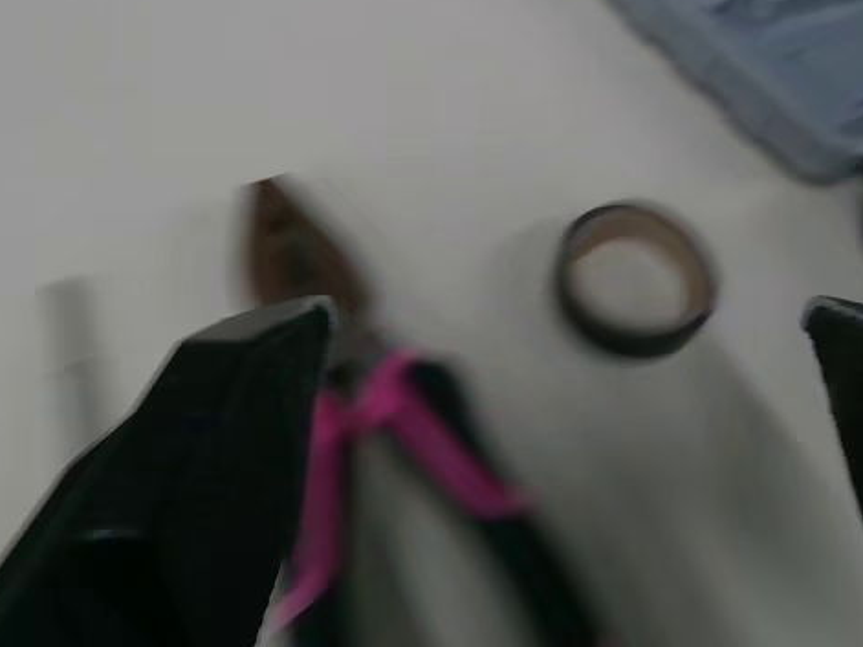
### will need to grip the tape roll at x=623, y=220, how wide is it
Best guess: 4.3cm.

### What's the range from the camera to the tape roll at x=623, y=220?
20.1cm, roughly.

